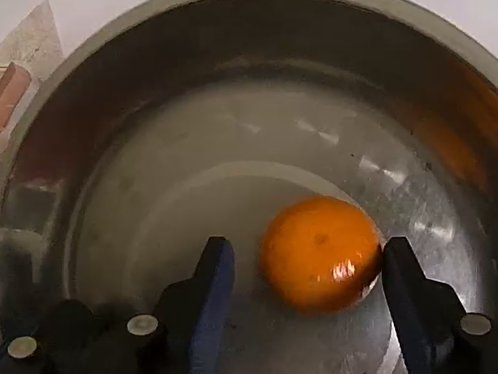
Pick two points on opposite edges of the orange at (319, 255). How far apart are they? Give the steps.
Physical size ~ 3.6 cm
Opposite edges: (276, 294), (366, 215)
Size in the image = sqrt((366 - 276)**2 + (294 - 215)**2) = 120 px
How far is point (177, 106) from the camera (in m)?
0.162
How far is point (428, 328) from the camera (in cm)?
7.8
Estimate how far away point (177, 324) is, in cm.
8.0
